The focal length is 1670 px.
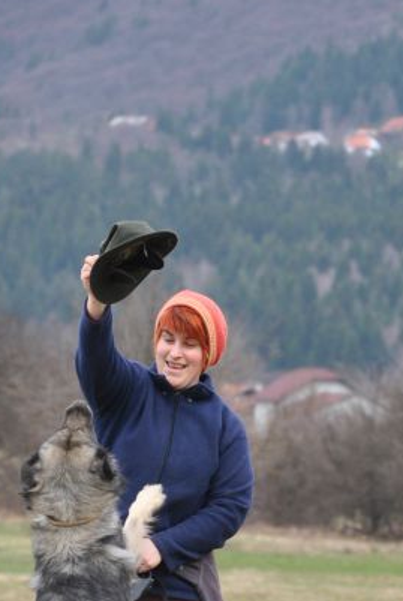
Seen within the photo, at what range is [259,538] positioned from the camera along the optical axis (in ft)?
187

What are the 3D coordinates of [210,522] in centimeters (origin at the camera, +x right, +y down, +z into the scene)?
(5, 112, 842)

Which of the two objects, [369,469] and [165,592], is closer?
[165,592]

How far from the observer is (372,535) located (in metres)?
62.7

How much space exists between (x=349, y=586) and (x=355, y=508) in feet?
88.1

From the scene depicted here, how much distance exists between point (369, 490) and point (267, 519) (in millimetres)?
4834

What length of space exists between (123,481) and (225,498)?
0.64m

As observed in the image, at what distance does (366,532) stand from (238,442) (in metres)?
55.2

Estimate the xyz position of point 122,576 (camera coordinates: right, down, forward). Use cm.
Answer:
(-39, 134, 804)

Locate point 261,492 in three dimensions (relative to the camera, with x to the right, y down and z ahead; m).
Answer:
(2.35, 7.50, 65.03)

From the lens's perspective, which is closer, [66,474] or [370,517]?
[66,474]

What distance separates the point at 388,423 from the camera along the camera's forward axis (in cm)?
6200

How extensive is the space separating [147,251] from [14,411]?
212 feet

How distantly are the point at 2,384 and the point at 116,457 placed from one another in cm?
6473

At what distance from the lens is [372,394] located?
6543 centimetres

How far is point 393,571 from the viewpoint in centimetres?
4176

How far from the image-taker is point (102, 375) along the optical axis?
8.37 metres

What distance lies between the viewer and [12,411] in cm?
7229

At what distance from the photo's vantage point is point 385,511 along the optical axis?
62272mm

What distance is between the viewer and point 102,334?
8.27 metres
